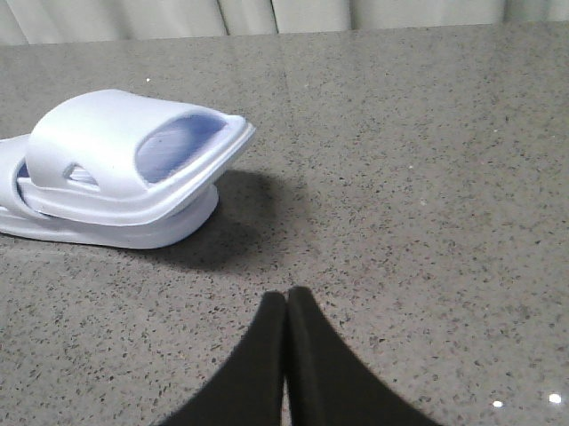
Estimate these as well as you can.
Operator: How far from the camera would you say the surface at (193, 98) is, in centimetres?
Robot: Around 47.0 cm
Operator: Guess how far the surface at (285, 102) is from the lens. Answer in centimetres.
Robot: Around 43.1 cm
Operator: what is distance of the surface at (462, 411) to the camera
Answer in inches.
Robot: Around 7.6 in
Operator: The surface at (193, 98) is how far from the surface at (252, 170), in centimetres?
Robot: Around 16.1 cm
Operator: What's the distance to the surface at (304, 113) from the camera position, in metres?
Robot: Around 0.410 m
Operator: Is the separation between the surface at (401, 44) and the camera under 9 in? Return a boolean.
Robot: False
